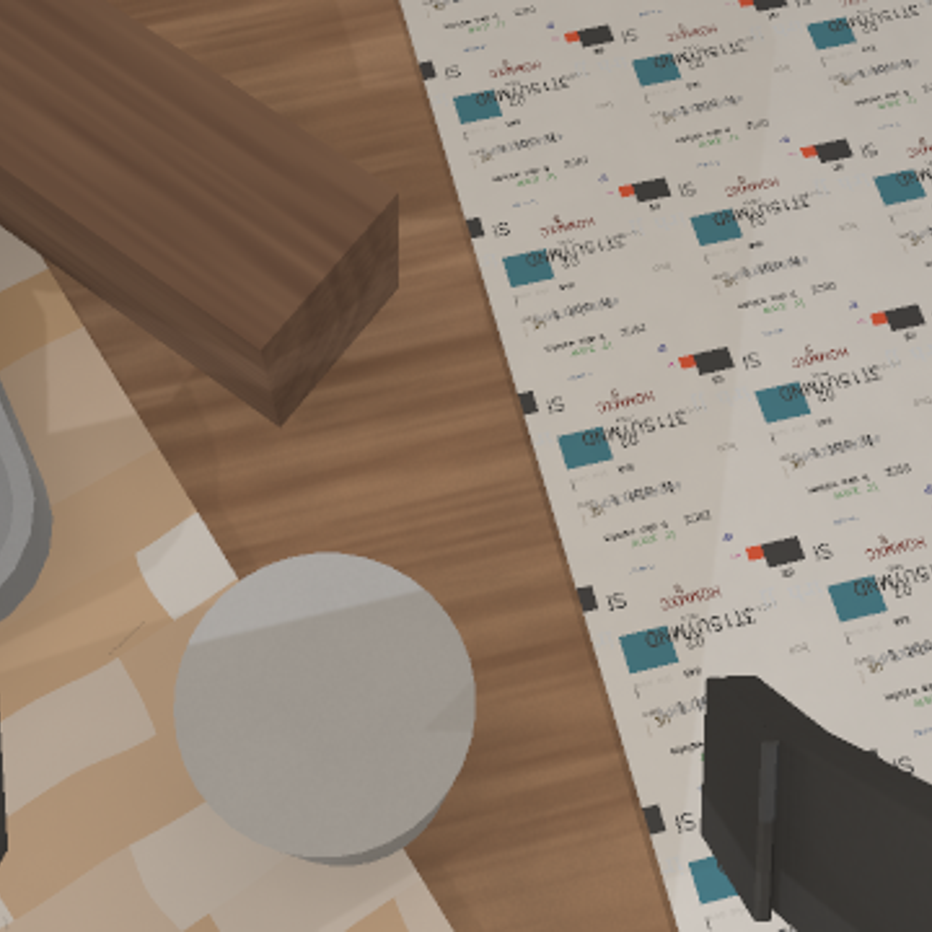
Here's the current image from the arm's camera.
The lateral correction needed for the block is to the left.
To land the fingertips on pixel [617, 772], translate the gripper 5.5 cm to the right, 4.1 cm down and 8.9 cm forward.
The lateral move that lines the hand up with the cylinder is 0.5 cm to the left.
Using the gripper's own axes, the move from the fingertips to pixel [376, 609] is 0.3 cm to the right, 1.0 cm up and 3.5 cm forward.
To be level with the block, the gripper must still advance 10.8 cm.
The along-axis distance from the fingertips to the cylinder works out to 2.8 cm.
